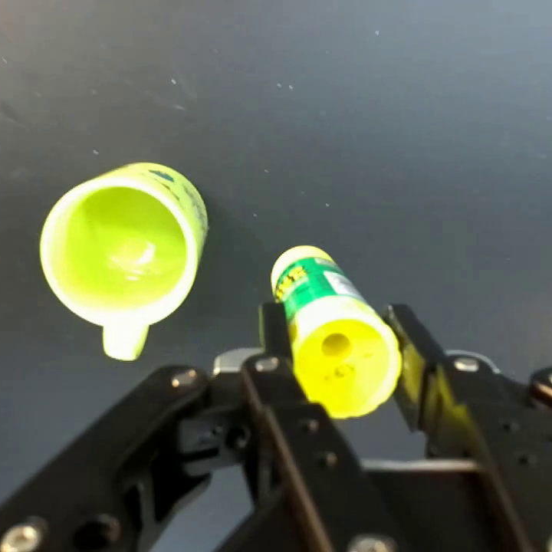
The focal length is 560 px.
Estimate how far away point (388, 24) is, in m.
0.358
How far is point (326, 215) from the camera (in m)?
0.397
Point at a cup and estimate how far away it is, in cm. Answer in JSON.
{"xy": [123, 236], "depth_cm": 39.9}
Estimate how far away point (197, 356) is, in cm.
43.1
